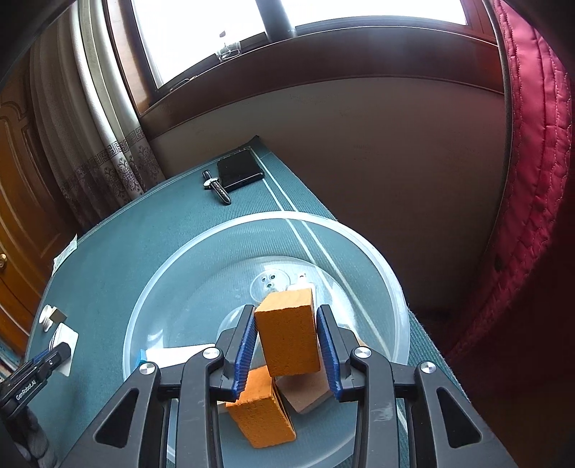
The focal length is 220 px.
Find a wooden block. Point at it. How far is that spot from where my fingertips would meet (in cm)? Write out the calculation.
Where the fingertips would meet: at (291, 314), depth ≈ 12.9 cm
Wooden block: at (284, 317), depth ≈ 10.6 cm
Ahead = object depth − fingertip depth = 10.6 − 12.9 = -2.3 cm
Right of the fingertips ≈ -0.3 cm
Down from the fingertips ≈ -0.5 cm
Distance = √(ahead² + right² + down²) = √((-2.3)² + (-0.3)² + (-0.5)²) = 2.4 cm
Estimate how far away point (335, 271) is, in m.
0.189
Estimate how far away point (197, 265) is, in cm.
21.5
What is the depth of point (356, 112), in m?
0.373
